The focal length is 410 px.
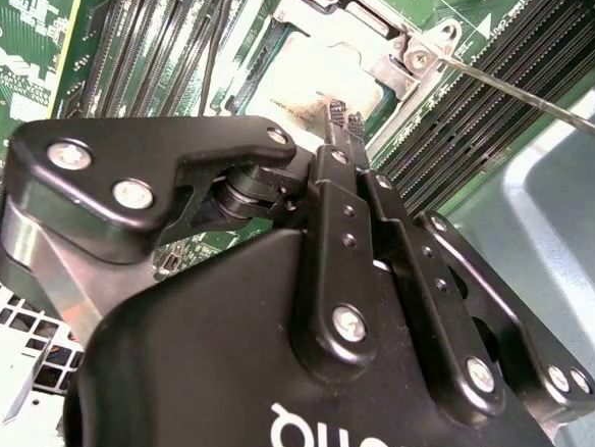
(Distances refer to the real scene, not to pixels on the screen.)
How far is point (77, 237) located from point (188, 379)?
35mm

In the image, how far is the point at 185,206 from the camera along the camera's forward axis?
101 mm

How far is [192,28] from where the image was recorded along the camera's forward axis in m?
0.14

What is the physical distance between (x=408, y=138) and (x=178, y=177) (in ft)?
0.36

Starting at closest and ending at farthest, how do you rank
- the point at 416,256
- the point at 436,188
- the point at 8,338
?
1. the point at 416,256
2. the point at 436,188
3. the point at 8,338

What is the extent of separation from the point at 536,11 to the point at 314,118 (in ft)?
0.28

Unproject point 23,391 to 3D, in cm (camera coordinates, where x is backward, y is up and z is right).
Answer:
(-19.0, -7.8, -12.7)

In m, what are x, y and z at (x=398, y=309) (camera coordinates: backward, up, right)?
(-0.089, -0.019, 0.022)

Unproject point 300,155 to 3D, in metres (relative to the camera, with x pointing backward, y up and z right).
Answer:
(-0.128, 0.021, 0.001)

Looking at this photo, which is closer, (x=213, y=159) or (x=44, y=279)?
(x=44, y=279)

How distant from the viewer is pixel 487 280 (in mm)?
111

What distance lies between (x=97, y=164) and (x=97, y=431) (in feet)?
0.15

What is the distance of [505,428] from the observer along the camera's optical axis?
0.08 metres

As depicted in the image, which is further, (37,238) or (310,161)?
(310,161)

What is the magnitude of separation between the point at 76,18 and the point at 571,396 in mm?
156

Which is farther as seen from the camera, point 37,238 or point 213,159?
point 213,159

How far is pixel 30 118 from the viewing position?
16.8cm

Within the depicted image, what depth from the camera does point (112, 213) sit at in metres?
0.07

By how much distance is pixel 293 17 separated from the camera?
13.3cm

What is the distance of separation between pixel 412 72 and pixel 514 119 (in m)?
0.05

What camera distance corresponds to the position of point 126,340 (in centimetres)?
5.7

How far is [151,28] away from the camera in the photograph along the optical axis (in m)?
0.14

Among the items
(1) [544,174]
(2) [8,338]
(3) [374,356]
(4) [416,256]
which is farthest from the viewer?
(2) [8,338]
